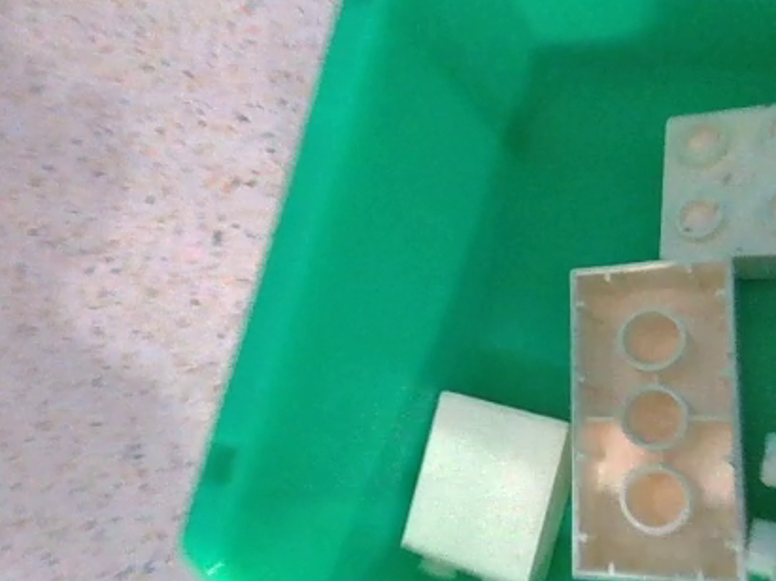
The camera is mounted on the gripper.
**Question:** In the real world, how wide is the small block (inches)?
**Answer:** 1.3 in

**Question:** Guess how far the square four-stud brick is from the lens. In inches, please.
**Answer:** 5.9 in

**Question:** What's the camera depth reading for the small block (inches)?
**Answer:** 6.5 in

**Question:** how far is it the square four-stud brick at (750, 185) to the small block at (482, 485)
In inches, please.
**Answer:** 3.3 in

